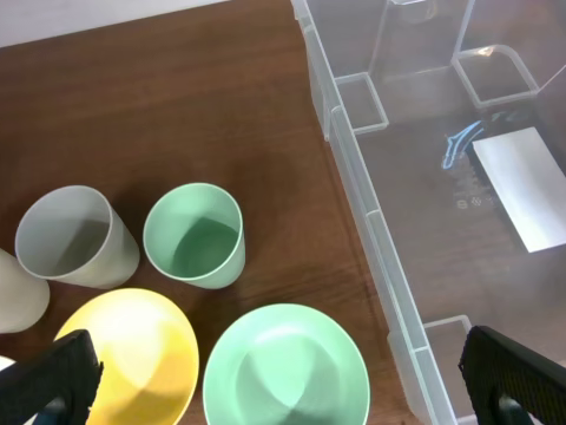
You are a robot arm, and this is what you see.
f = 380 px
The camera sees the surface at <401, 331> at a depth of 21.2 cm.
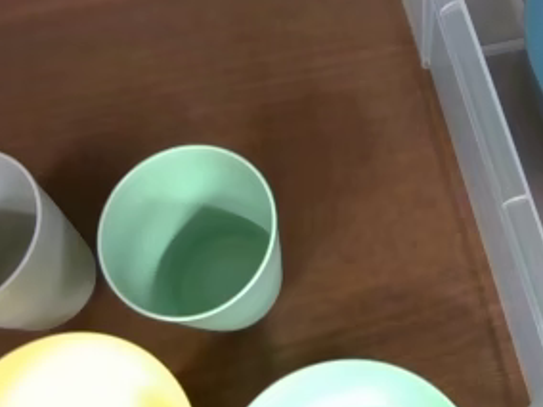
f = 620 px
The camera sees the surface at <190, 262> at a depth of 34.6 cm.
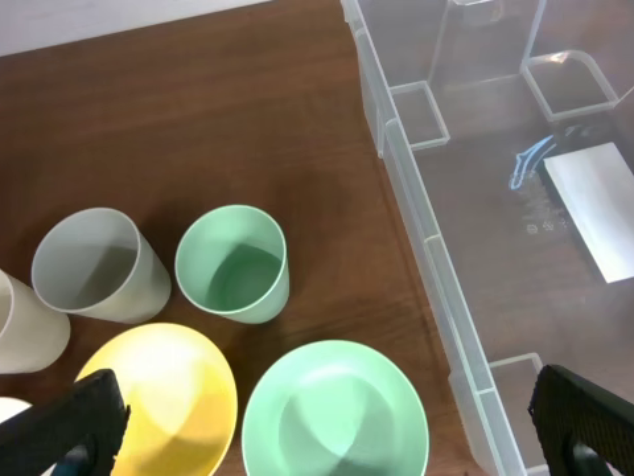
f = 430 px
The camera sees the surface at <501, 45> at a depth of 40.3 cm.
